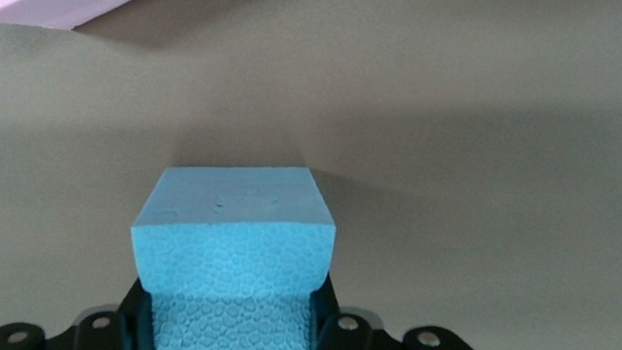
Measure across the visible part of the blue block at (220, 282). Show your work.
Real span ≈ 5.5 cm
Opposite edges: (143, 282), (322, 282)
Apparent span = 322 − 143 = 179 px
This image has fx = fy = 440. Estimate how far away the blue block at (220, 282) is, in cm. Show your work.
Distance = focal length × real span / apparent span = 440 × 5.5 / 179 = 13.5 cm
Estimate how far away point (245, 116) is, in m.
0.179
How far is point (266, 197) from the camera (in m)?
0.148
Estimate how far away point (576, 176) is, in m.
0.184
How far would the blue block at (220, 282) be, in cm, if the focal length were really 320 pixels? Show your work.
Distance = focal length × real span / apparent span = 320 × 5.5 / 179 = 9.8 cm
